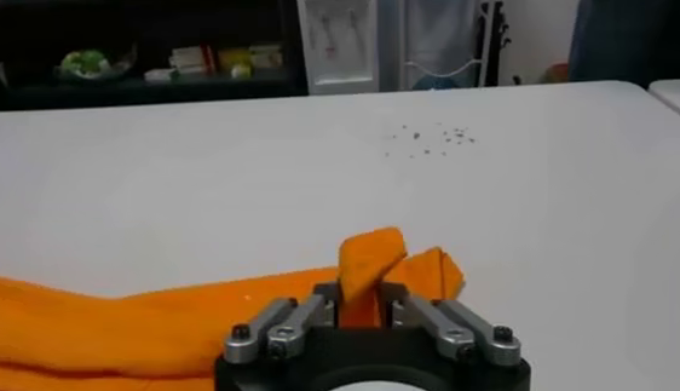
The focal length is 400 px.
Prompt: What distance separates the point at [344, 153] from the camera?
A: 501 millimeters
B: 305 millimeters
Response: A

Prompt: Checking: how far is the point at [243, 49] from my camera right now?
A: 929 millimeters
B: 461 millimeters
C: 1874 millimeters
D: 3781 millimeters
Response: C

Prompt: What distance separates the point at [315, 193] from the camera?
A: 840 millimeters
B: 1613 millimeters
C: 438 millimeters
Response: C

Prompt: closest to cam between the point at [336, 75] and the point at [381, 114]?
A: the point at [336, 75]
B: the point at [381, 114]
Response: B

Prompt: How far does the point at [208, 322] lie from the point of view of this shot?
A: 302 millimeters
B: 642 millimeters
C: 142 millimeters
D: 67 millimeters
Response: A

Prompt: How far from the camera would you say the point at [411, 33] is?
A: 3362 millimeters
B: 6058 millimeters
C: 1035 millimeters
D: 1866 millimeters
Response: D

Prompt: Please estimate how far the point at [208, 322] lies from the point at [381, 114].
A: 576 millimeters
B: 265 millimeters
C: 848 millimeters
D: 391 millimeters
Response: D

